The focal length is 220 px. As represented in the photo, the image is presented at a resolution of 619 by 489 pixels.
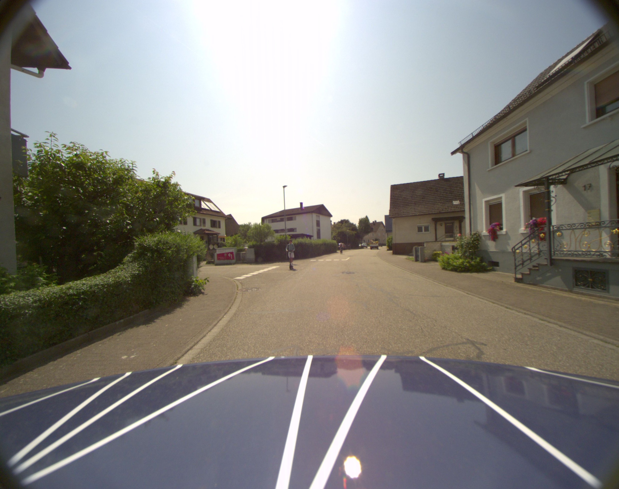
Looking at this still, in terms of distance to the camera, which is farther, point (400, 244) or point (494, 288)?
point (400, 244)

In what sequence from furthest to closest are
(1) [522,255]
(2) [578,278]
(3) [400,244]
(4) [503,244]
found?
(3) [400,244] → (4) [503,244] → (1) [522,255] → (2) [578,278]

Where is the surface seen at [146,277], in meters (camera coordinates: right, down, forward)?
(-3.60, 0.66, 4.77)

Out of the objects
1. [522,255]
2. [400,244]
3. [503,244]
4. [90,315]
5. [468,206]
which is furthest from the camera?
[400,244]

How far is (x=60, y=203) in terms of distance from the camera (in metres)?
6.46

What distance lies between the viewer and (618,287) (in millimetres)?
4605

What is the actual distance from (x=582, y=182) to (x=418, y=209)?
19.6 metres

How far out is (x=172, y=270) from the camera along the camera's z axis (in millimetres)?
5652

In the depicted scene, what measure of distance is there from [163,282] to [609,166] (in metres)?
9.94

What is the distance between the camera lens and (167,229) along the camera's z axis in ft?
28.5

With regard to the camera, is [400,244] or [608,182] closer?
[608,182]

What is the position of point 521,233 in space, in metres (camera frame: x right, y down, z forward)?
(7.67, -0.49, 7.89)

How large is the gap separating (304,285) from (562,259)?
27.1ft

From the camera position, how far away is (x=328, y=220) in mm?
57956

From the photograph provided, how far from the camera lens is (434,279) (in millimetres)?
9144

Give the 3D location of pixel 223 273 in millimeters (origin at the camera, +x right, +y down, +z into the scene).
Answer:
(-5695, 1753, 14242)

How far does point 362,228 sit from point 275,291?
5875 cm

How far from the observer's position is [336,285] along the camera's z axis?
8685 mm

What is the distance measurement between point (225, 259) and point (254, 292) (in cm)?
1536

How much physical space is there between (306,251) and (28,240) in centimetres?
1991

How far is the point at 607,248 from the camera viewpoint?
553 centimetres

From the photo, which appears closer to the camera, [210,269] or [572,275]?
[572,275]

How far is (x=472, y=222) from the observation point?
1043 centimetres
